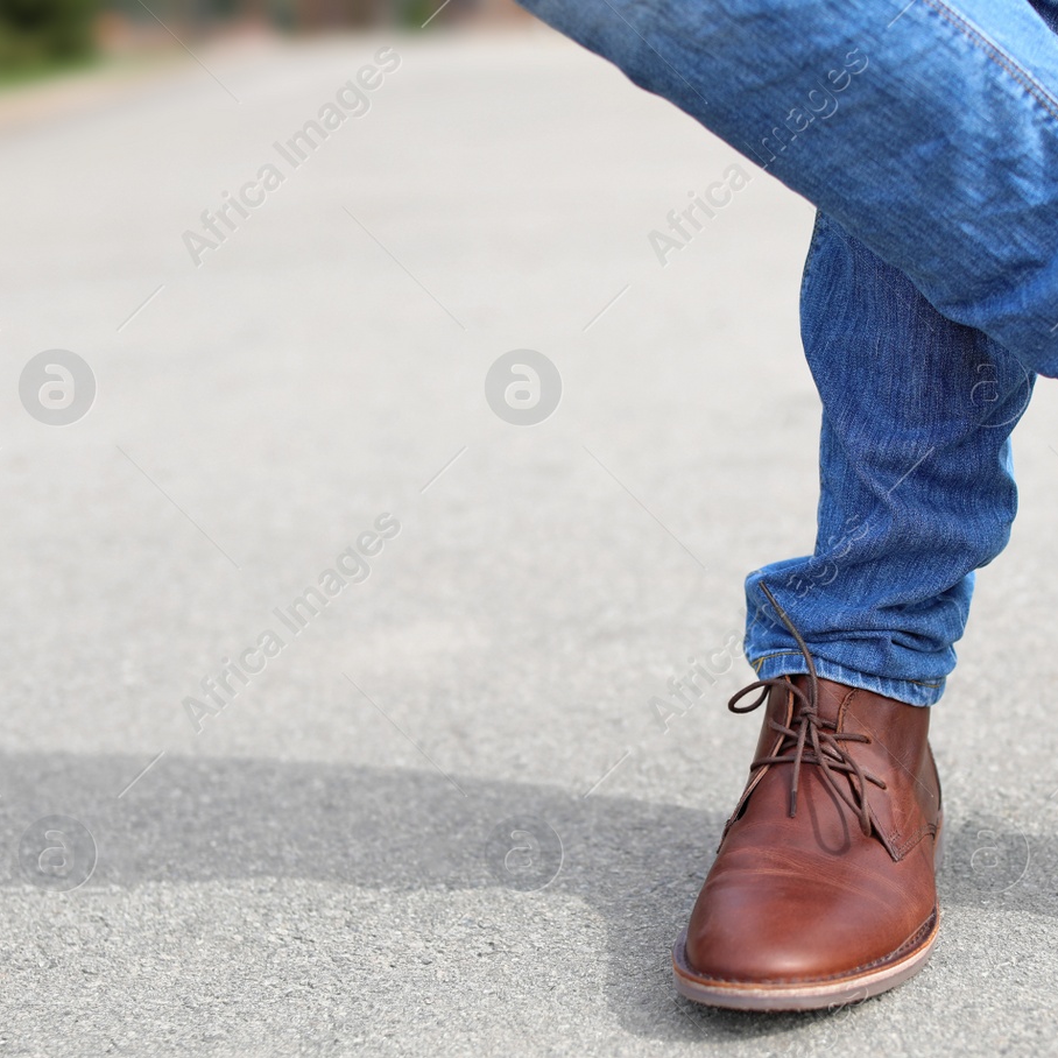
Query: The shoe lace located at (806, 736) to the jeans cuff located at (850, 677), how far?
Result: About 3.4 cm, straight-line.
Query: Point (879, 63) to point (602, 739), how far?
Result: About 52.3 cm, straight-line.
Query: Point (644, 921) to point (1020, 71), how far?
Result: About 42.9 cm, straight-line.
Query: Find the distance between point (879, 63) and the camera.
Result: It's about 103.1 cm away.
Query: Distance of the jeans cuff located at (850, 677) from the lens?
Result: Maybe 118.9 cm.
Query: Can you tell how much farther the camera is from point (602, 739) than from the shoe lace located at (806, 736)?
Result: It's 26.7 cm farther away.
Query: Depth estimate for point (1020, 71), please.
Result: The depth is 104.4 cm.
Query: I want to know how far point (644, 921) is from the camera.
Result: 121.4 cm or so.
